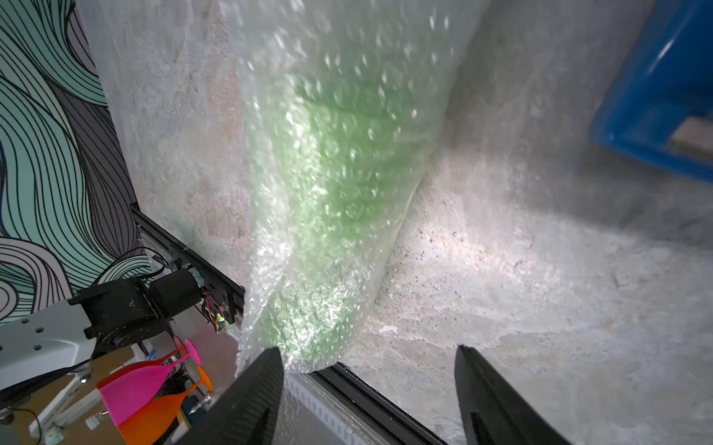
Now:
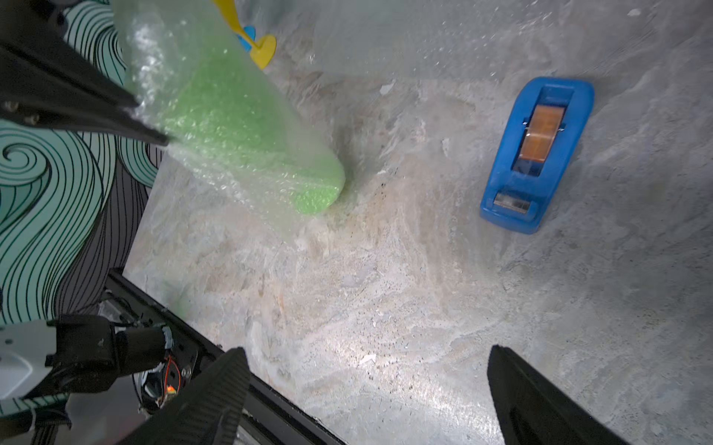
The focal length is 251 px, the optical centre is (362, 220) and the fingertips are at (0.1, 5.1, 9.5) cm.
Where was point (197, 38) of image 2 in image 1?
out of view
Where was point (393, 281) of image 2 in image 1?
[411, 248]
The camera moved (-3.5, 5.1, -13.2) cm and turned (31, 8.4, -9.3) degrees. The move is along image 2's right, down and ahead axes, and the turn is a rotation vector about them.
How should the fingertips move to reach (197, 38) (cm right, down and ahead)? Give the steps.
In image 1: out of view, so can't triangulate
Estimated depth ≈ 14.2 cm
Right of the camera ≈ -9.4 cm
Down from the camera ≈ -9.6 cm
Offset = (right, down, depth) - fingertips = (-9.4, -9.6, 14.2) - (0.1, 5.1, 9.5) = (-9.5, -14.7, 4.7) cm
Between the fingers? no
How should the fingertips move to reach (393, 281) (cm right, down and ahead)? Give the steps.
In image 1: (411, 248)
Lens distortion: small
With the camera's turn undone = (411, 248) rotated by (-31, -8.4, 9.3) degrees = (361, 416)
Parallax in y = 416 - 281 = 135 px
Pixels from centre = 416 - 220 = 196 px
Depth = (focal length * move down - pixels from centre * move ahead) / parallax = (251 * 5.1 - 196 * (-13.2)) / 135 = (1280.1 - (-2587.2)) / 135 = 3867.3 / 135 = 28.6 cm
Right of the camera ≈ 3.5 cm
Down from the camera ≈ 6.6 cm
Offset = (right, down, depth) - fingertips = (3.5, 6.6, 28.6) - (0.1, 5.1, 9.5) = (3.4, 1.5, 19.1) cm
Between the fingers? no
